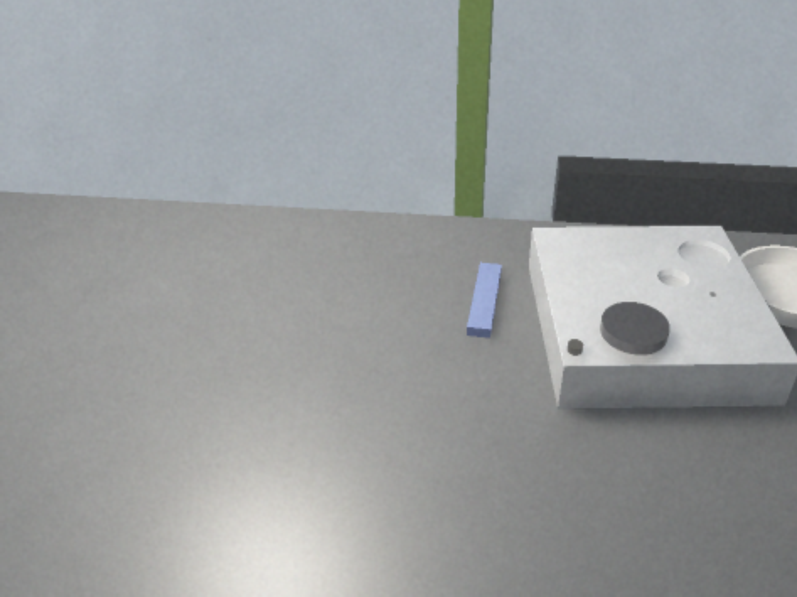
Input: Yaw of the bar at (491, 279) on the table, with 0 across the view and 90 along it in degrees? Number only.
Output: 78
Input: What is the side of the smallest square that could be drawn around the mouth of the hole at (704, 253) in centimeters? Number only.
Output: 4.6
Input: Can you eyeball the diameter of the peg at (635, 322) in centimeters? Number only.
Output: 5.3
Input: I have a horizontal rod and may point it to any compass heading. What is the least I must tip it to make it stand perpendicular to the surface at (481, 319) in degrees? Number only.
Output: 88
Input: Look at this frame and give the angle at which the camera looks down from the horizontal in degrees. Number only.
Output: 39
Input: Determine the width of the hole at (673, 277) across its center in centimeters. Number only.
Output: 2.7
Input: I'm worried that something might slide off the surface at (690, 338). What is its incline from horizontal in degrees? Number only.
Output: 0
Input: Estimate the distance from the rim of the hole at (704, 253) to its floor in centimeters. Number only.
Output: 0.6
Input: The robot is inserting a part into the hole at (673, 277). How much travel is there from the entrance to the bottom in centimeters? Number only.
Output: 0.8
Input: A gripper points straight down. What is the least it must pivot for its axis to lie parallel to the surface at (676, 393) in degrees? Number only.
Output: 0
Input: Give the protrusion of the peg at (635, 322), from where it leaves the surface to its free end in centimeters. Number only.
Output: 1.0
